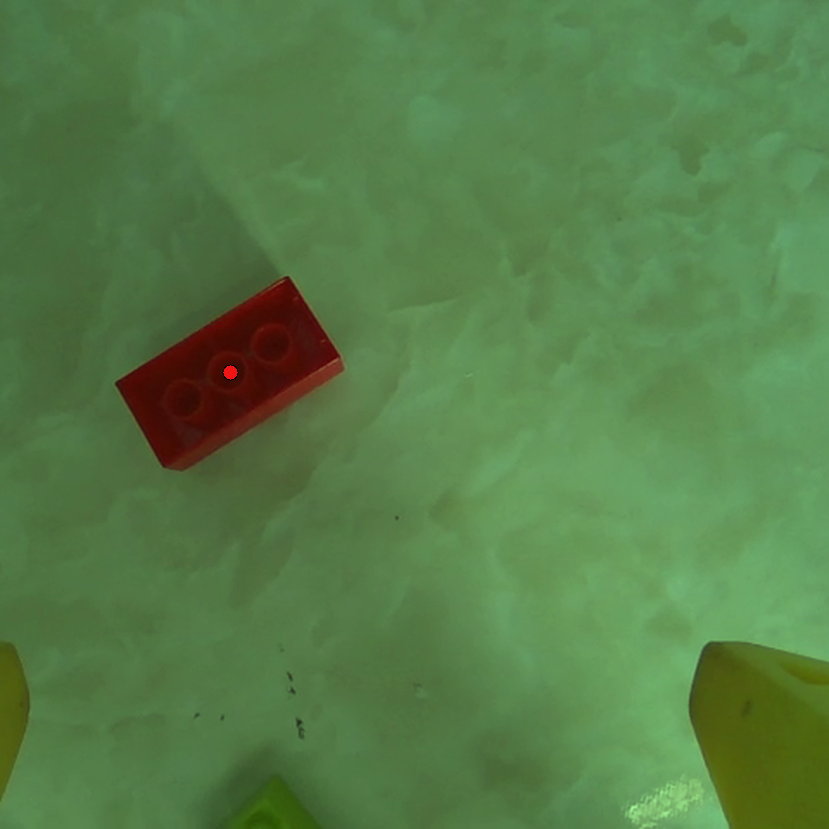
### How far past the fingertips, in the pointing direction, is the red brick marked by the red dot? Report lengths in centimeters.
Around 13.0 cm forward.

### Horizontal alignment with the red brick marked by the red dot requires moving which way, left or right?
Pretty sure it's left.

